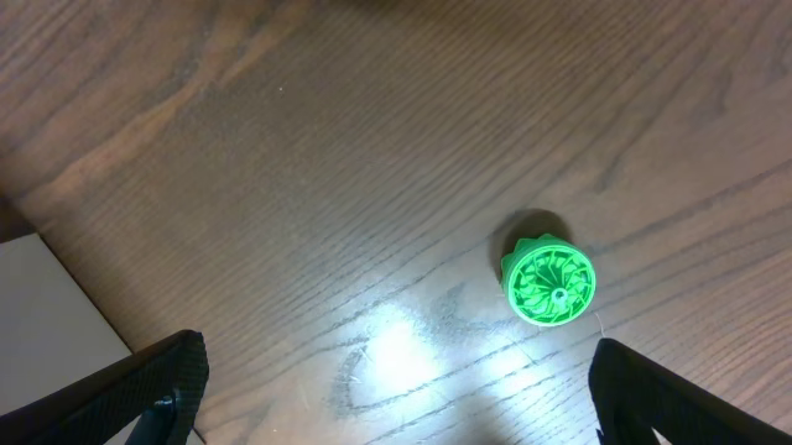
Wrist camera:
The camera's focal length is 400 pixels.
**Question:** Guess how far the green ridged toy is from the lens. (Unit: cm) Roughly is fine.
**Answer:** That's 23 cm.

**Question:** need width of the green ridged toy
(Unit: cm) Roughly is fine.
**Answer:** Somewhere near 5 cm.

